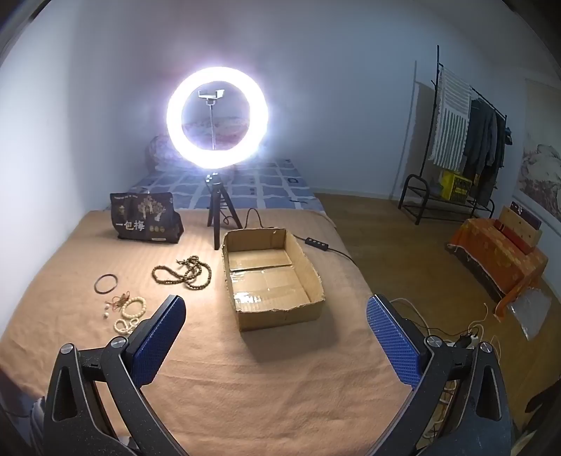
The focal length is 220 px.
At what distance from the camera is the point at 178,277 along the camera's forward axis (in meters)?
0.46

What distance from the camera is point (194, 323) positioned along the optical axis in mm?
363

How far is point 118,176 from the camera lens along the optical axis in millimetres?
862

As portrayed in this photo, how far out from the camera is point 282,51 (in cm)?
126.3

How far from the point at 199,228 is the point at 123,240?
0.842 feet

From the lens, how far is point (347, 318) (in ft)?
1.32

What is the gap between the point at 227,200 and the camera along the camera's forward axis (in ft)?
1.95

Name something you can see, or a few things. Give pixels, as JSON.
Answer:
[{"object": "clothes rack", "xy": [463, 140]}, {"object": "bangle", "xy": [105, 282]}, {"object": "orange-covered bench", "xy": [498, 253]}]

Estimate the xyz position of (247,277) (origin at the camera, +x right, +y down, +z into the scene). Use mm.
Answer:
(-63, 101, 479)

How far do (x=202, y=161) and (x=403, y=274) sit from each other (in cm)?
111.8

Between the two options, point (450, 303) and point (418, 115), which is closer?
point (450, 303)

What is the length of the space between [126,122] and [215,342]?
1.15m

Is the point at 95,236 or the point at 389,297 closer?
the point at 95,236

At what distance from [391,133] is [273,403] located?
216.8 centimetres

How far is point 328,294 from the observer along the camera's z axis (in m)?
0.46

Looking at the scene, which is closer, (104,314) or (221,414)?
(221,414)

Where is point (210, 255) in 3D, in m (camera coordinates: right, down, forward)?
(-0.170, 0.059, 0.546)

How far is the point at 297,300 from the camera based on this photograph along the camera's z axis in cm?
43.0
